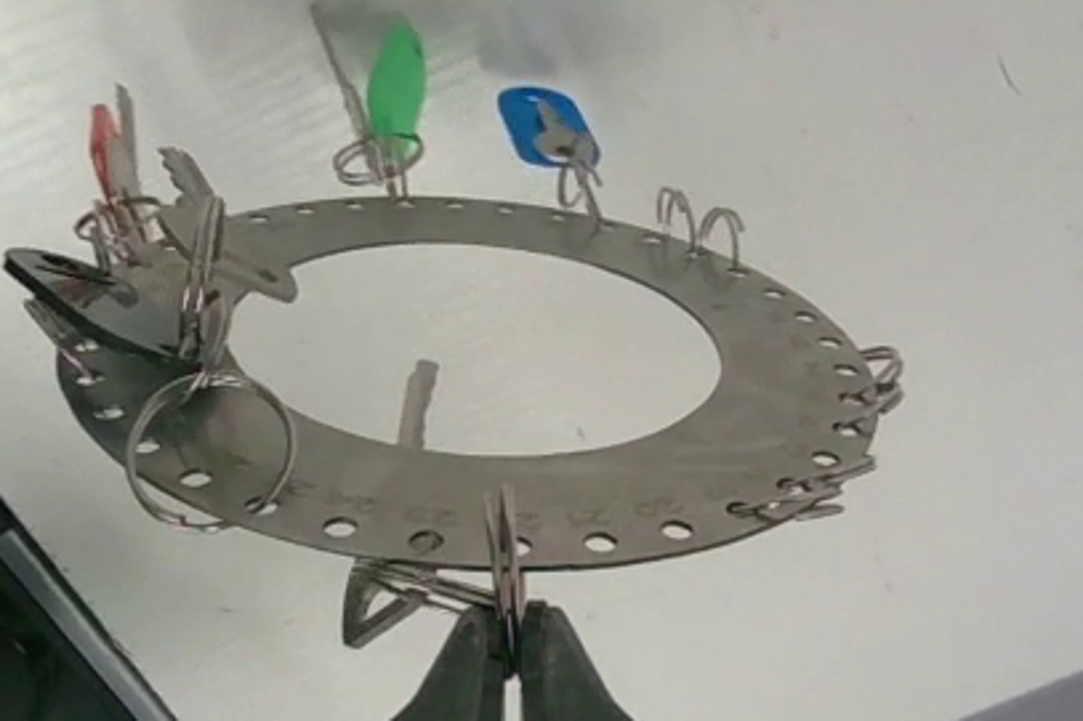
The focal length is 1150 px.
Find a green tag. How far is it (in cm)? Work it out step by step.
Location: (400, 67)
Opposite edges: (396, 22), (396, 134)
Size in pixels = 134 − 22 = 112 px
True size ≈ 3.0 cm
Depth = focal length × true size ÷ size in pixels = 1150 × 3.0 ÷ 112 = 30.8 cm
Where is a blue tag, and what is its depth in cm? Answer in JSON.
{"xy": [533, 158], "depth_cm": 33.4}
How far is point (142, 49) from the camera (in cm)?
30.6
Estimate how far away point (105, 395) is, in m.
0.168
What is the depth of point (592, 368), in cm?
38.4
